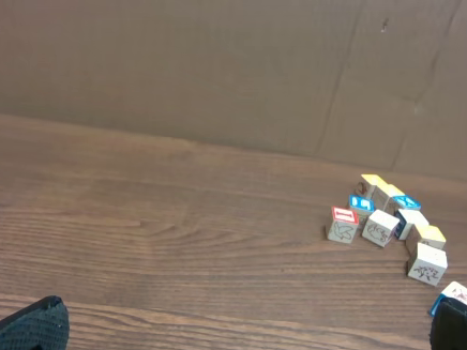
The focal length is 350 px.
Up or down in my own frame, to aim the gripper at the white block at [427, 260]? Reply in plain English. In the gripper frame, pointing straight at the white block at [427, 260] requires the gripper to move down.
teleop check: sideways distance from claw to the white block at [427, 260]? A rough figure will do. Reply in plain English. My estimate is 194 millimeters right.
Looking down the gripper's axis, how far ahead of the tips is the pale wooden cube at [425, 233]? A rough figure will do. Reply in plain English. About 276 millimeters along the axis.
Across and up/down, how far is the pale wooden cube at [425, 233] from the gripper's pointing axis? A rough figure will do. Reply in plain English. It's 213 millimeters right and 150 millimeters down in the gripper's frame.
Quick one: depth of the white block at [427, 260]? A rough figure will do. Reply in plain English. It's 366 millimeters away.
